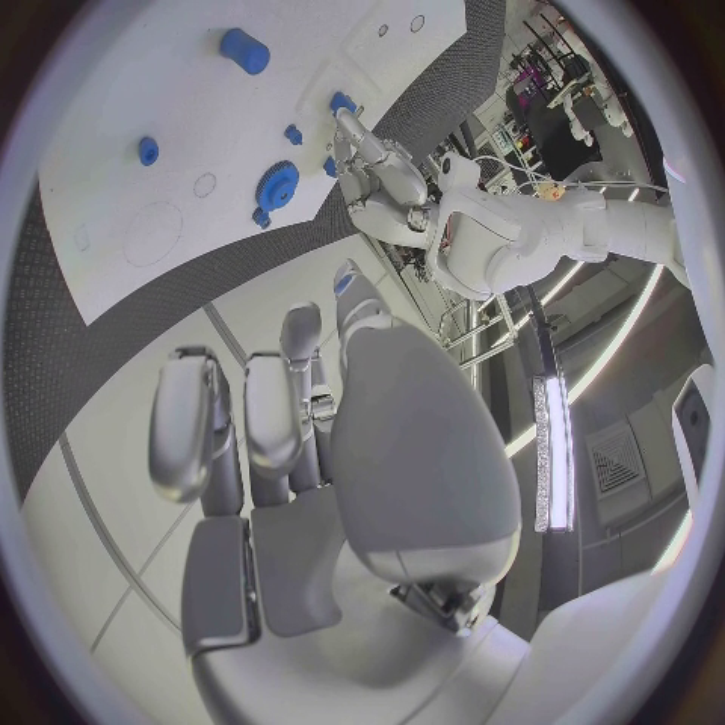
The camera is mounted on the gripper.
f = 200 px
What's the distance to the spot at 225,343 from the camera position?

Roughly 0.963 m.

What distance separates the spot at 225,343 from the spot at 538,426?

Roughly 1.350 m.

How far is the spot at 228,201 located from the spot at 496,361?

Roughly 3.684 m.

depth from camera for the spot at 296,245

Roughly 0.440 m.

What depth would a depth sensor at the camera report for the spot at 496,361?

Roughly 2.930 m.

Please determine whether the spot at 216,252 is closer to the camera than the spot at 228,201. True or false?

False.

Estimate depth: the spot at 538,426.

Roughly 0.444 m.

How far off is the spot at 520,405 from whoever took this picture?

Roughly 2.181 m.

